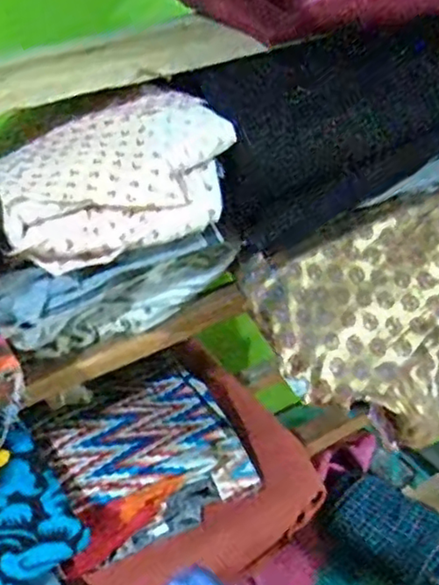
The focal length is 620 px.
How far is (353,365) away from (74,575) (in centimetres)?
32.6

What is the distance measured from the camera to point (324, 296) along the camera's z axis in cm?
55.2

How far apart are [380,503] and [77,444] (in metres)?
0.505

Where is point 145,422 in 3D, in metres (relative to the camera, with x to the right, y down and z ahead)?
(-0.076, 0.137, 0.647)

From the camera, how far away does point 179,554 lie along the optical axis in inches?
25.73

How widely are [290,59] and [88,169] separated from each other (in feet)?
0.724

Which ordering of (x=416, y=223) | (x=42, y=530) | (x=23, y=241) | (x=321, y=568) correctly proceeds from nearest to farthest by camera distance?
(x=23, y=241), (x=42, y=530), (x=416, y=223), (x=321, y=568)

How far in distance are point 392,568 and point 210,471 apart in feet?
1.248

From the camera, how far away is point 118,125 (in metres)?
0.505

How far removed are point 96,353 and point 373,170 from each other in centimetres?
31.0

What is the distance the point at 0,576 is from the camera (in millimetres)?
482

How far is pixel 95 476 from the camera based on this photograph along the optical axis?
0.590m

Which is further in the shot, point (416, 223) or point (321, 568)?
point (321, 568)

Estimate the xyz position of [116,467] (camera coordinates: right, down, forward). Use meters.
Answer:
(-0.100, 0.170, 0.598)

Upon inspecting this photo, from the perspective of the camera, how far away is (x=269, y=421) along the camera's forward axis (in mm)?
739

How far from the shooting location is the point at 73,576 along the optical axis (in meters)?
0.568

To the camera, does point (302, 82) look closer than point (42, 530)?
No

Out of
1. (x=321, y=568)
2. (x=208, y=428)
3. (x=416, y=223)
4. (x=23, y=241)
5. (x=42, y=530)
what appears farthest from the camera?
(x=321, y=568)

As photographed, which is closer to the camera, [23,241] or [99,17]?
[23,241]

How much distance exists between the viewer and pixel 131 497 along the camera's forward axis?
0.588 m

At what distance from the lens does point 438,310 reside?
537 millimetres

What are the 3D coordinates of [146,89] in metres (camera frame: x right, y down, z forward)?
(-0.057, -0.165, 0.545)

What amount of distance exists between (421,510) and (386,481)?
67 mm
